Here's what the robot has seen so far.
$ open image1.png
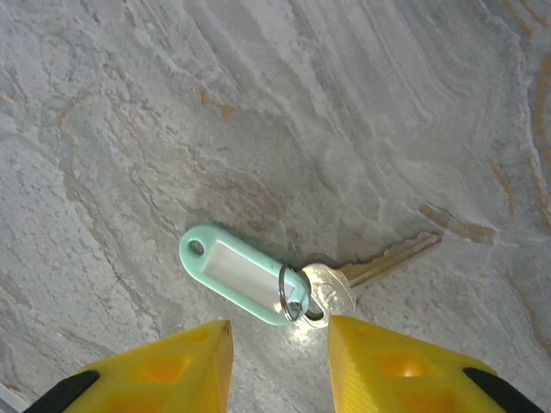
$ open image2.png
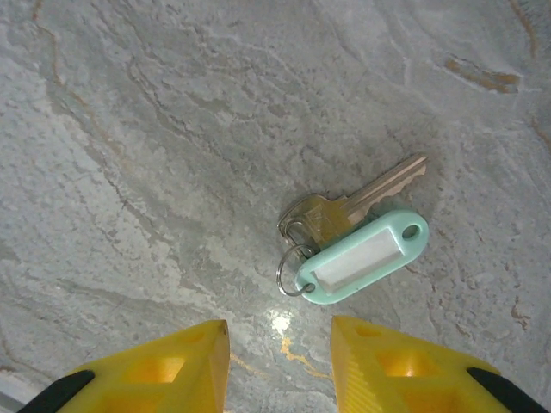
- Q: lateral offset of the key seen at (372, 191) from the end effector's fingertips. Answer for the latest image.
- 30 mm right.
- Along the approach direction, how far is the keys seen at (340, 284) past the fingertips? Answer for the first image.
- 21 mm.
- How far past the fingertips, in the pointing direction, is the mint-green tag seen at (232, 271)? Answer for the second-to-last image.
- 24 mm.
